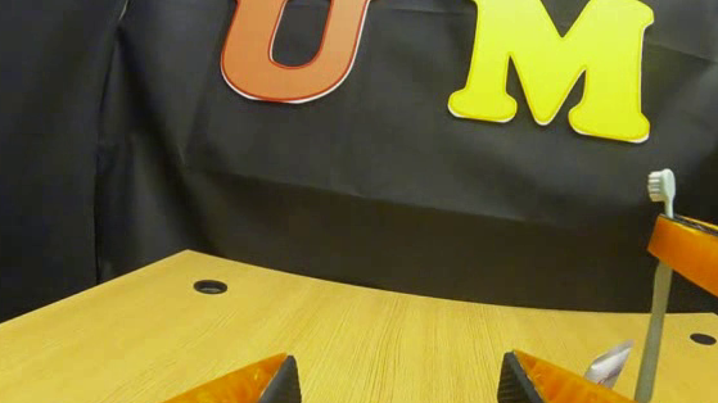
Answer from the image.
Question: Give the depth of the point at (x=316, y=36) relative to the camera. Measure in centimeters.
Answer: 67.3 cm

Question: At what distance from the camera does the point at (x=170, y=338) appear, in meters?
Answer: 0.394 m

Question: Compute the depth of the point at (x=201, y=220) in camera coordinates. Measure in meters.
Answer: 0.735 m

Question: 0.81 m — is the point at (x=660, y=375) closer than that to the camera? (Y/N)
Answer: Y

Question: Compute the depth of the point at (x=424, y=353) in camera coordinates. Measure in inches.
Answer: 18.2 in

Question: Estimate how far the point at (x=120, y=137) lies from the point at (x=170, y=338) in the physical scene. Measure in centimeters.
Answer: 49.2 cm

